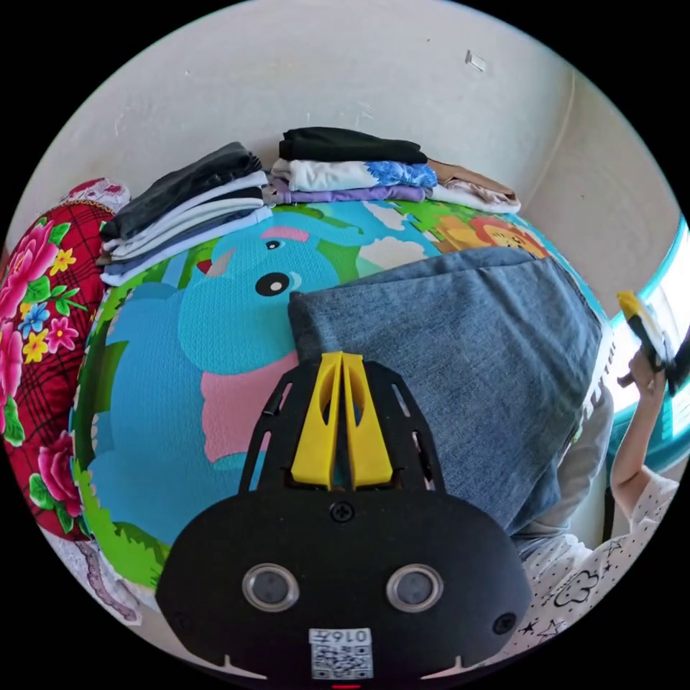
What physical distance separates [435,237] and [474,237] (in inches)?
6.22

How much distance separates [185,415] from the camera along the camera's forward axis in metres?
0.20

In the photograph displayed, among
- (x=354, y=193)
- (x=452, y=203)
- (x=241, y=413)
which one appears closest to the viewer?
(x=241, y=413)

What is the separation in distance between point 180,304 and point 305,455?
0.37m

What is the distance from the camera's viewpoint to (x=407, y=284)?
280 millimetres

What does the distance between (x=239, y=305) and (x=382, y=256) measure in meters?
0.27

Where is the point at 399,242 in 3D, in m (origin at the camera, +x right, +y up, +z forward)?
(0.116, 0.238, 0.401)

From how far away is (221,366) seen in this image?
235mm

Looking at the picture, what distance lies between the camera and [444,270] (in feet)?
1.04

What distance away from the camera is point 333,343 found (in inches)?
9.09

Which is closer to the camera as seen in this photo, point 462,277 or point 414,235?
point 462,277

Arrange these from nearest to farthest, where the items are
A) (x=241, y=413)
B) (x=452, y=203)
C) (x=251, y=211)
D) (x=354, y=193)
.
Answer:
(x=241, y=413), (x=251, y=211), (x=354, y=193), (x=452, y=203)

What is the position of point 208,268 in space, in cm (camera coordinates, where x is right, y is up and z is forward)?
(-27.1, 16.1, 32.4)

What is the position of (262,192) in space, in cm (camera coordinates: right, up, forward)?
(-19.4, 36.5, 35.7)

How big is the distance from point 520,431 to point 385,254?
38.2cm

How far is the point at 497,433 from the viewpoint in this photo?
0.653 ft

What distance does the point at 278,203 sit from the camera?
1.446 ft

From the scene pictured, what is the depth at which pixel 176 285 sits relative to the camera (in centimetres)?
29.8

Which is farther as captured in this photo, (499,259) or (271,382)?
(499,259)

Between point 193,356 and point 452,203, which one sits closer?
point 193,356

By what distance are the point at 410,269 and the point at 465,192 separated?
62.9cm

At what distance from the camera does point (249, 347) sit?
0.825 feet

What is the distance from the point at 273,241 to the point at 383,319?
29.4 cm
